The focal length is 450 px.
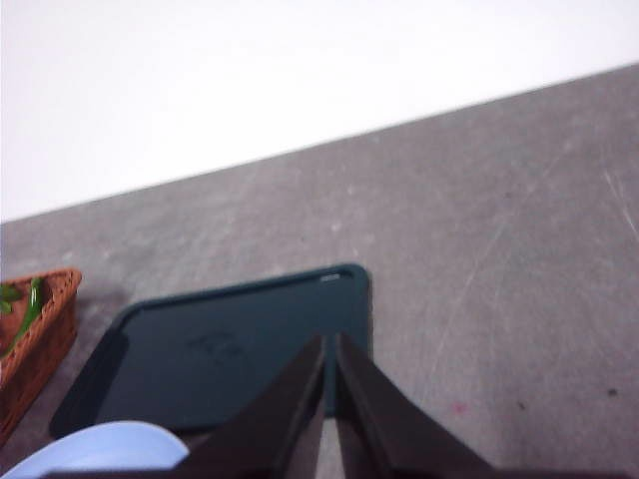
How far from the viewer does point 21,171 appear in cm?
81.0

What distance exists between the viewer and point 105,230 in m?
0.702

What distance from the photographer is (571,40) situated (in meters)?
0.651

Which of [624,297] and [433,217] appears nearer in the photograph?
[624,297]

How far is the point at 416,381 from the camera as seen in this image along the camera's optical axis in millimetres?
318

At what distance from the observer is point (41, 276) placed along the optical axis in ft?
1.579

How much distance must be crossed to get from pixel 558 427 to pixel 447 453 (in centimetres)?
24.3

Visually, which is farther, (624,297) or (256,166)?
(256,166)

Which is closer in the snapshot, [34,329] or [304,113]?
[34,329]

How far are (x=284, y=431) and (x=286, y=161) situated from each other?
685 mm

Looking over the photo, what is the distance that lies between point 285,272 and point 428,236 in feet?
0.503

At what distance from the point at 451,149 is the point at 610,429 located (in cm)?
41.9

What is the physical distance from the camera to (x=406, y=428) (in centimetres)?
7.5

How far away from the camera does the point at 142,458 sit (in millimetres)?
321

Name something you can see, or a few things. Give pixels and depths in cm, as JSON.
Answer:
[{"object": "black tray", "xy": [231, 349], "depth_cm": 39.2}]

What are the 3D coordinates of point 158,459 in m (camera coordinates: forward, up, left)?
(0.313, -0.153, 0.117)

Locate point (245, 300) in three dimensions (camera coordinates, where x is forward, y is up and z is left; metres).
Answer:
(0.443, -0.062, 0.081)

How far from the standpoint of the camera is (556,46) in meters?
0.656
